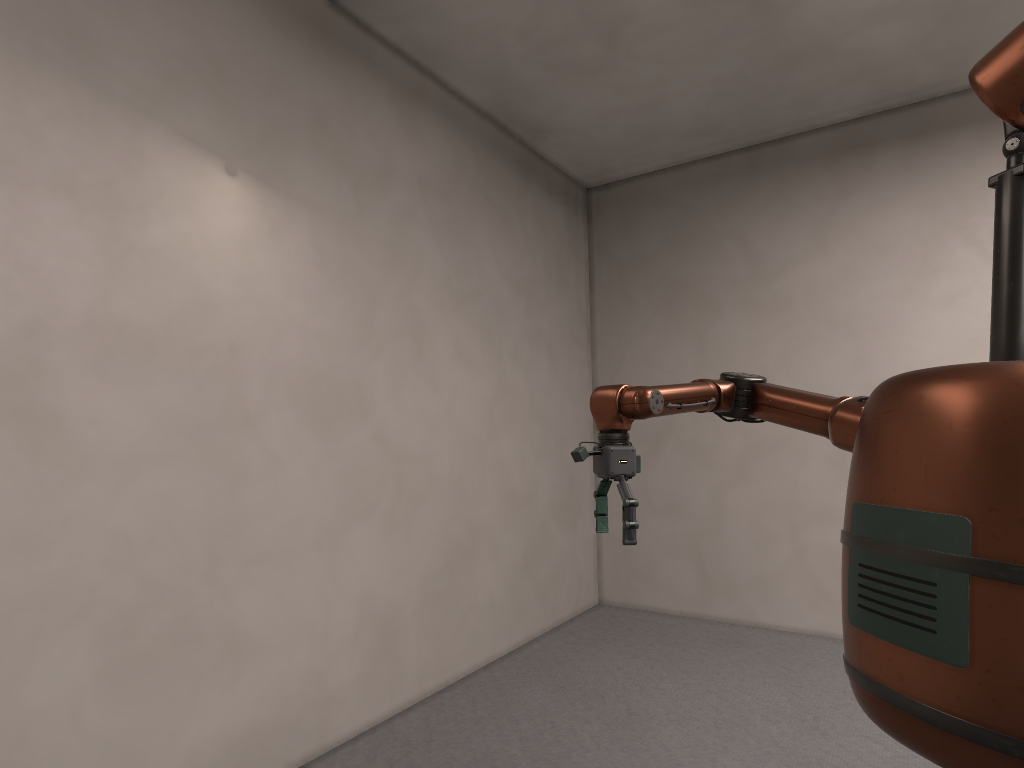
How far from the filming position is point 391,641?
2.54 metres

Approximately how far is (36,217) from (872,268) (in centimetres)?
369.1

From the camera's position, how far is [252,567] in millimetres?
2034

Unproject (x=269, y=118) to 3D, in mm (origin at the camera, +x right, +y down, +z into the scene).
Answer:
(-871, -953, 2198)

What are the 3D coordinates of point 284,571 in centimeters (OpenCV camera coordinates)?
(-79.3, 65.4, 213.5)

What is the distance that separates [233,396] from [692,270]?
2929 millimetres

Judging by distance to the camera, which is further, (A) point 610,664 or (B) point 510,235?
(B) point 510,235

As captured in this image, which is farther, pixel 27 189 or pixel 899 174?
pixel 899 174

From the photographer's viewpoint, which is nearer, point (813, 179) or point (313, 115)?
point (313, 115)

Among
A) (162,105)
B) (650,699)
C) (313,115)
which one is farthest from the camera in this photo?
(650,699)

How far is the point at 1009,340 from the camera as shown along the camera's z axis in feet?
2.65

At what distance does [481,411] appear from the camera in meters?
3.16

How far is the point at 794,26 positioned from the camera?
8.777 feet

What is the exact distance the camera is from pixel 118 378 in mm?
1727

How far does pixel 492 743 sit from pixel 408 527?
894 millimetres

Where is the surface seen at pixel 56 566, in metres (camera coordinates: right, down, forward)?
(-1.173, 0.470, 1.576)

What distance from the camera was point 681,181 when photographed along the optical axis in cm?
400.9

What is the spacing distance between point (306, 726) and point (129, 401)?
4.236ft

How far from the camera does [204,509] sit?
1910 mm

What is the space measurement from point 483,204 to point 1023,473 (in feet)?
9.61

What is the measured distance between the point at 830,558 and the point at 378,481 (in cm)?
254.4

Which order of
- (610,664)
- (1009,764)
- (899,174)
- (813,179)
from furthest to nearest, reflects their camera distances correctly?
(813,179)
(899,174)
(610,664)
(1009,764)

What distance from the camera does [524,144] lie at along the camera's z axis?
3699 mm
